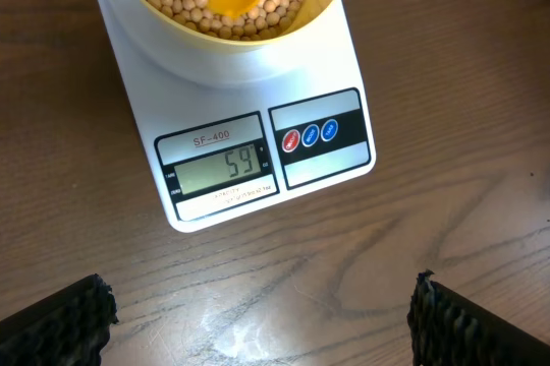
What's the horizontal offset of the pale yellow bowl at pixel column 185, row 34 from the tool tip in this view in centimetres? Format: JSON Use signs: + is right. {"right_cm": -3.4}
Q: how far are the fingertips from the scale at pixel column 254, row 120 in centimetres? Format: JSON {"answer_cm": 13.6}
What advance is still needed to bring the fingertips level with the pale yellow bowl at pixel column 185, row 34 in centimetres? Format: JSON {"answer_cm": 8.6}
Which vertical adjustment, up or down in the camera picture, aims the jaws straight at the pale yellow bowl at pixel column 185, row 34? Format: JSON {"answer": "up"}
